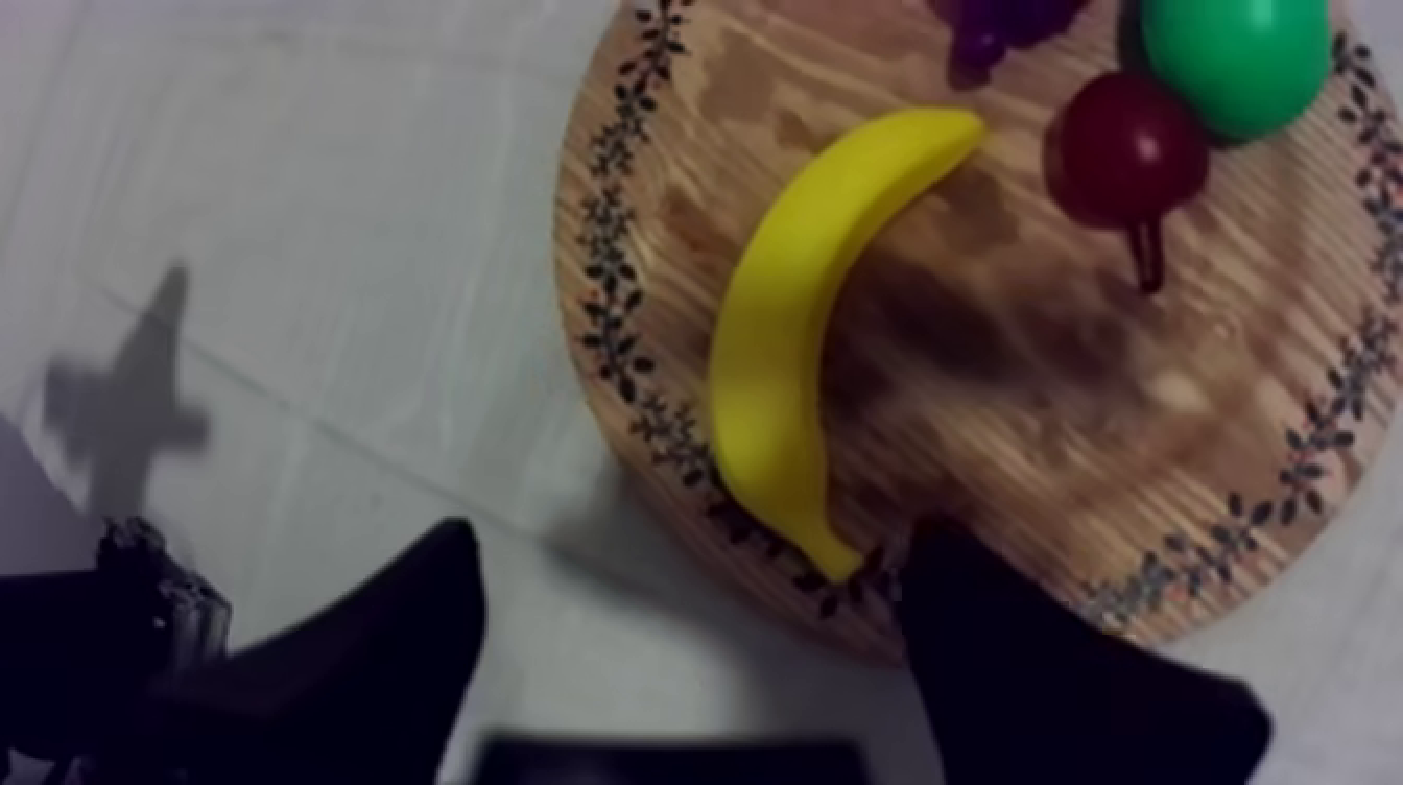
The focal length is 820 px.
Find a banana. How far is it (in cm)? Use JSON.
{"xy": [804, 314], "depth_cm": 22.6}
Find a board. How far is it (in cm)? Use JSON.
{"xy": [1253, 481], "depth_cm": 21.2}
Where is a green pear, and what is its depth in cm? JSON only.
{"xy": [1237, 55], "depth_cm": 18.2}
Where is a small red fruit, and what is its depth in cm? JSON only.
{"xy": [1128, 149], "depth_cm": 19.8}
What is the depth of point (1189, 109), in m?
0.20
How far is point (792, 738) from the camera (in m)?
0.25
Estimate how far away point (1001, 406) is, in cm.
24.0
